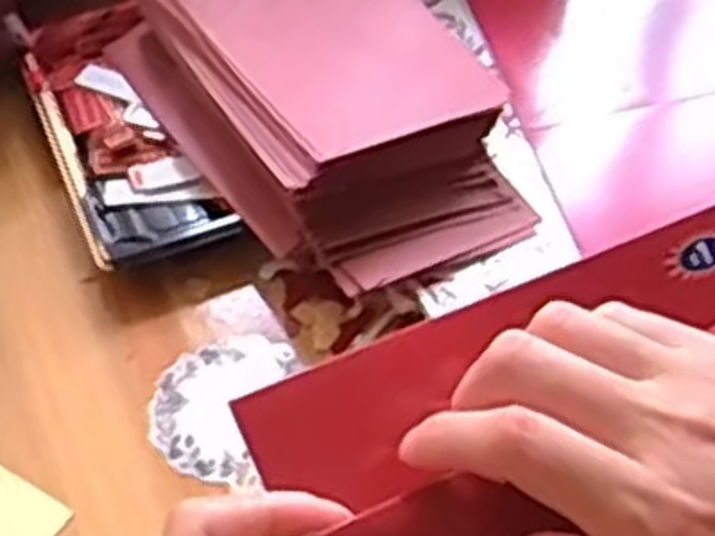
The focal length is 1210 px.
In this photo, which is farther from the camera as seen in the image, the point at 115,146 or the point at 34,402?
the point at 115,146

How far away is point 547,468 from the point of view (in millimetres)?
298

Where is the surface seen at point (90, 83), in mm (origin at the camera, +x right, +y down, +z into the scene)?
(-130, -89, 599)

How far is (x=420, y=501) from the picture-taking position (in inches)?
13.33

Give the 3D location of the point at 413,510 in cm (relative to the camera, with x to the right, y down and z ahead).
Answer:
(1.6, 6.8, 33.7)

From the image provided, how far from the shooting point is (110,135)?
583mm

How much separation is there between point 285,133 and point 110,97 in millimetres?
129

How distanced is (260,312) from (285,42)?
0.401ft

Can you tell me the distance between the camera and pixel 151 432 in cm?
49.1

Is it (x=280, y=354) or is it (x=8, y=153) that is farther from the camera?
(x=8, y=153)

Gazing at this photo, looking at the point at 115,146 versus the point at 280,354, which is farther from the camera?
the point at 115,146

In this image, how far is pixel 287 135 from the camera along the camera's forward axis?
50.4cm

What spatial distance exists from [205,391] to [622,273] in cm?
18.9

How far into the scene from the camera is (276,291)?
1.747ft

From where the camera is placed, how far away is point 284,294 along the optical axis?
0.531m

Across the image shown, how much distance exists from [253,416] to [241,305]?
18.7 cm

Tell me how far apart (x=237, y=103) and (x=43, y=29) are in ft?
0.477

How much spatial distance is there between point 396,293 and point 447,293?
0.022 meters

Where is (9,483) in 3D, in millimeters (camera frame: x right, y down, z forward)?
(-137, 85, 478)

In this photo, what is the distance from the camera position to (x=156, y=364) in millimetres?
516

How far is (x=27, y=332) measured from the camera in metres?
0.524
